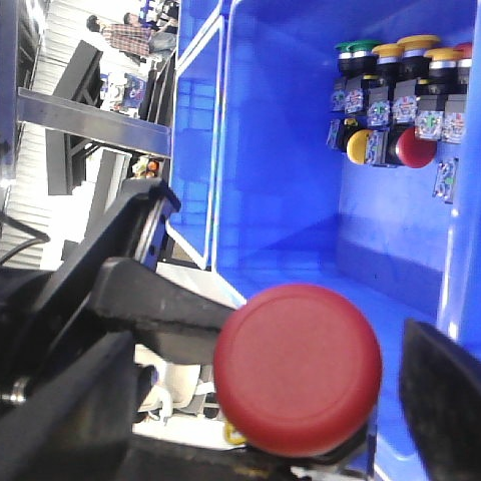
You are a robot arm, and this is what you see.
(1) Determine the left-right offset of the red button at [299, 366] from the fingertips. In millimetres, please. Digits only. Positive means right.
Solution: +5
